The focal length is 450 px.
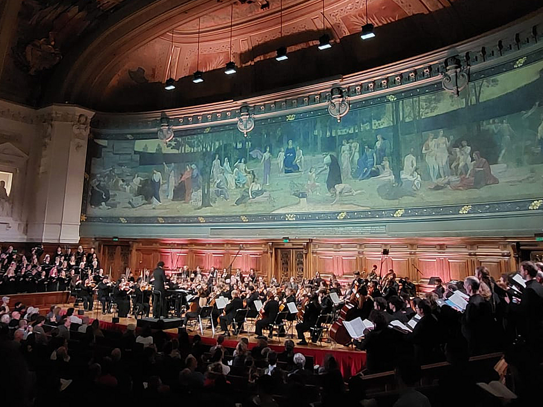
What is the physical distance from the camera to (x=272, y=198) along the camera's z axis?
16658 mm

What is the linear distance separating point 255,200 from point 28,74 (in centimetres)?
1121

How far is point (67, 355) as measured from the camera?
5.38 meters

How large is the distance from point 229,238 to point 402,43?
30.0 feet

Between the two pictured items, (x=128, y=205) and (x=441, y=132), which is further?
(x=128, y=205)

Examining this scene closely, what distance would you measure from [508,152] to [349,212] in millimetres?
5006

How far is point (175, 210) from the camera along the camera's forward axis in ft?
60.8

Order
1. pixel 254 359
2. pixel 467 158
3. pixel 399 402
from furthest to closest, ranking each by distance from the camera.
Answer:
1. pixel 467 158
2. pixel 254 359
3. pixel 399 402

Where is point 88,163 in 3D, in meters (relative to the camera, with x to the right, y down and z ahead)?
(-8.09, -1.78, 19.80)

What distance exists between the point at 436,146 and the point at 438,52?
2.86 meters

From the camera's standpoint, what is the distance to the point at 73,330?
26.2ft

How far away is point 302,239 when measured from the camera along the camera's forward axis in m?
15.7

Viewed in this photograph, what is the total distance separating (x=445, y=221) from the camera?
42.5 ft

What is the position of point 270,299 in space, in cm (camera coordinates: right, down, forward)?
(-3, 211, 994)

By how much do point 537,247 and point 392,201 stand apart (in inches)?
165

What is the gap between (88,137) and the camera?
19624mm

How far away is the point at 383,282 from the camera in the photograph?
11.1m

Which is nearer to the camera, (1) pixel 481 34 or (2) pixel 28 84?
(1) pixel 481 34

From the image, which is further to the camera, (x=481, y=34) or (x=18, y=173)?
(x=18, y=173)

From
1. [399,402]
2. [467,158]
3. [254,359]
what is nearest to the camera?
[399,402]

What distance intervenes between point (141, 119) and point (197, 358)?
15309 mm

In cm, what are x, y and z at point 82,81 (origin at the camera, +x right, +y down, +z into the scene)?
(-797, -513, 1889)

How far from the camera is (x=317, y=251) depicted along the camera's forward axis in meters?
15.3
